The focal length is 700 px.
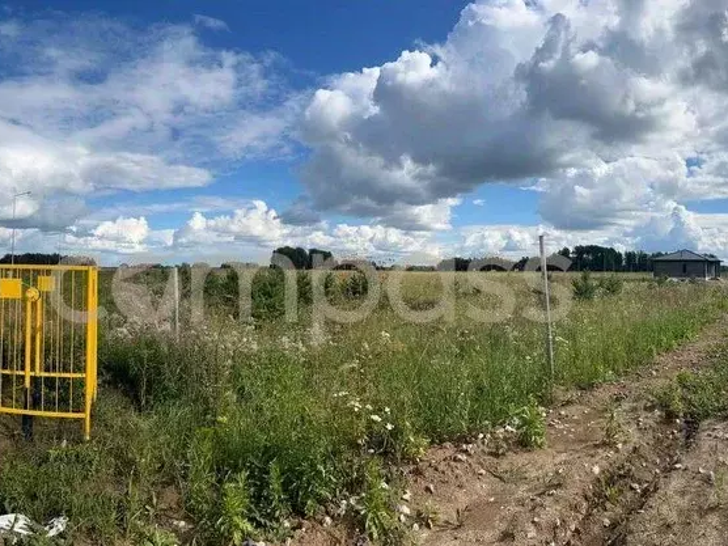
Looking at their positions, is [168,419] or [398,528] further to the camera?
[168,419]

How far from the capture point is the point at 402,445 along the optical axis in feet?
19.2

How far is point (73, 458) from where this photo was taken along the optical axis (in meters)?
5.57

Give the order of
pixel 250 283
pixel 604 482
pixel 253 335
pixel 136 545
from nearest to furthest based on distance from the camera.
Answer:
1. pixel 136 545
2. pixel 604 482
3. pixel 253 335
4. pixel 250 283

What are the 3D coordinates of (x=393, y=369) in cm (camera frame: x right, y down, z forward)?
(31, 107, 774)

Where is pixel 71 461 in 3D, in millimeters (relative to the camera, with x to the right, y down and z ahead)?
(-2402, 1549, 5535)

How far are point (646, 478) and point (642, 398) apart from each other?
2.48 m

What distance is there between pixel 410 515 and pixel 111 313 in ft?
21.5

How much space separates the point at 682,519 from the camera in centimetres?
514

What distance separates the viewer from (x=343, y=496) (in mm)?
5179

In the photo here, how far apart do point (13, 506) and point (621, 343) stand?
843 cm

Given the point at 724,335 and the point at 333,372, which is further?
the point at 724,335

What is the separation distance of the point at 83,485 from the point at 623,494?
418 cm

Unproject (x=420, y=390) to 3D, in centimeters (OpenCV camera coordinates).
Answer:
(57, 120, 712)

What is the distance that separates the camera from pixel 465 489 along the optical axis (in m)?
5.58

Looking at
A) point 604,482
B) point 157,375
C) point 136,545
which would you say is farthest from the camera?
point 157,375

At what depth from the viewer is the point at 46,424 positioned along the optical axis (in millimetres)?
6350

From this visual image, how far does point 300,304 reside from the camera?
1310 centimetres

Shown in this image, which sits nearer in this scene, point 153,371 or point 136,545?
point 136,545

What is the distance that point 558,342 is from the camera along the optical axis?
32.8 feet

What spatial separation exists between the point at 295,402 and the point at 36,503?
2.33 metres

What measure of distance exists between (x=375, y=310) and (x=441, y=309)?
48.3 inches

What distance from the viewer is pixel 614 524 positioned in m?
5.17
